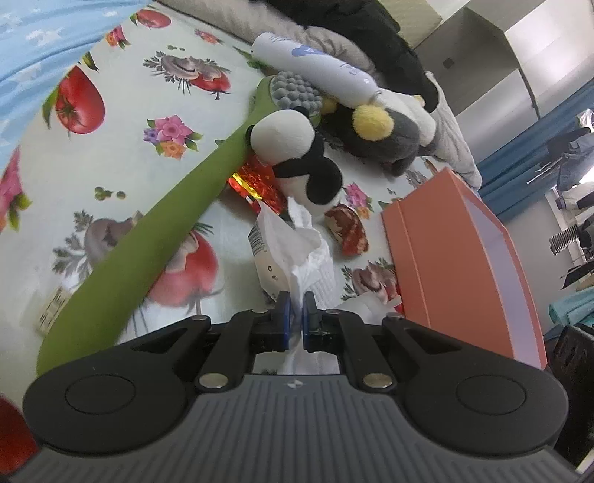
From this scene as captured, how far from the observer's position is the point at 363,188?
1.308 ft

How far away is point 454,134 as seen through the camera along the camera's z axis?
93.4cm

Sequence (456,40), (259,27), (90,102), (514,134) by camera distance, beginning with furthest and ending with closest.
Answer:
1. (514,134)
2. (456,40)
3. (259,27)
4. (90,102)

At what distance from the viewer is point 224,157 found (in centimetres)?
23.0

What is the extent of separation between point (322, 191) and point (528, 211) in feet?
8.535

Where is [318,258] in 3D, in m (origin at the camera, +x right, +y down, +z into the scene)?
(0.014, 0.015, 0.173)

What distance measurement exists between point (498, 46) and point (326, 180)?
2.187m

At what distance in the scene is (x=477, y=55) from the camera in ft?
4.904

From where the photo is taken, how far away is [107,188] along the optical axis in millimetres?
176

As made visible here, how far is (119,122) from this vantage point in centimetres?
20.3

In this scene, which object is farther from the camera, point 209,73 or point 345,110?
point 345,110

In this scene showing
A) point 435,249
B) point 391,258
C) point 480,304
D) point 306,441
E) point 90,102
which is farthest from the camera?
point 391,258

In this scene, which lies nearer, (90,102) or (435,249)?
(90,102)

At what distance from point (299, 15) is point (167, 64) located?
36.4 cm

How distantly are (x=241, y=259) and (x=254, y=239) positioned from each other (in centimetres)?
6.1

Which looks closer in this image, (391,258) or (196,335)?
(196,335)

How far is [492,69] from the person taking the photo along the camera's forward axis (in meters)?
1.398

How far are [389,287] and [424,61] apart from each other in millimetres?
2145

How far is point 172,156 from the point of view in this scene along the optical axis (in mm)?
228

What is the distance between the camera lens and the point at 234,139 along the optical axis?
0.247 metres

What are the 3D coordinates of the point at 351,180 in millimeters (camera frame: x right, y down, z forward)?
(79, -75, 386)

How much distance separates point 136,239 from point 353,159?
350 millimetres

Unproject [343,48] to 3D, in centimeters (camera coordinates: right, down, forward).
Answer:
(9.5, -37.6, 46.9)
